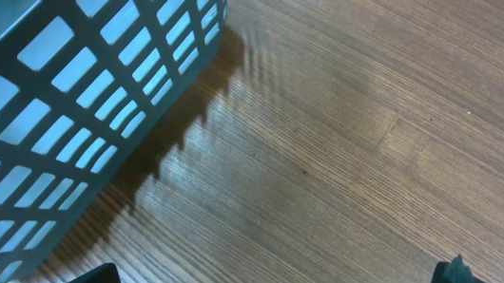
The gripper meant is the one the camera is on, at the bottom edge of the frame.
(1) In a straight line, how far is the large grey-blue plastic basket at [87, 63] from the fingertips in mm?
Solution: 156 mm
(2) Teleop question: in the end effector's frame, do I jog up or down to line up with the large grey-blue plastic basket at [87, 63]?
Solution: up
